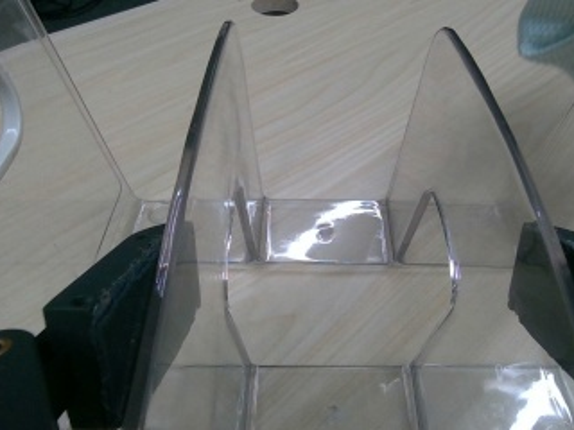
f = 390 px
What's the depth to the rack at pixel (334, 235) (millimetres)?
235 millimetres
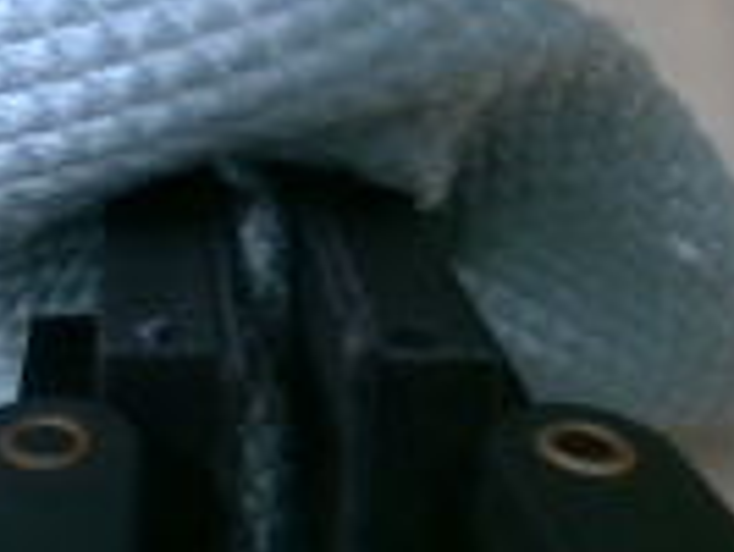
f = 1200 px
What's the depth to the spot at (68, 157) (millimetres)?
85 millimetres
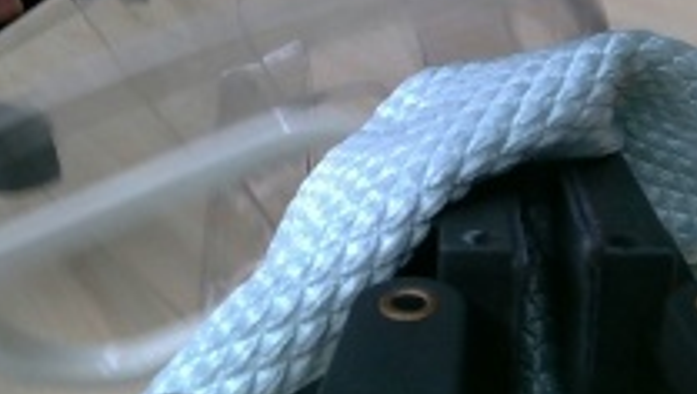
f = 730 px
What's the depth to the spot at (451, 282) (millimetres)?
74 millimetres
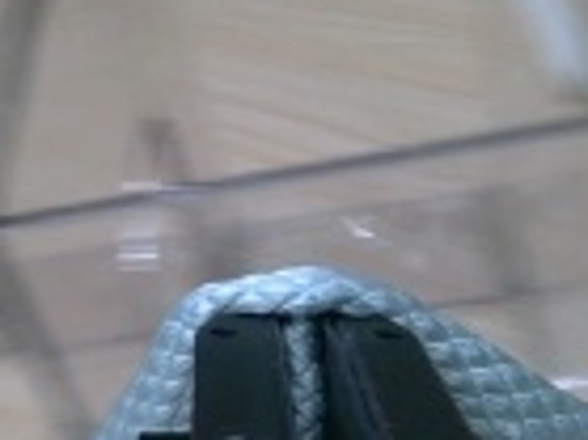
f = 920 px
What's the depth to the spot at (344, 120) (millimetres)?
329 millimetres
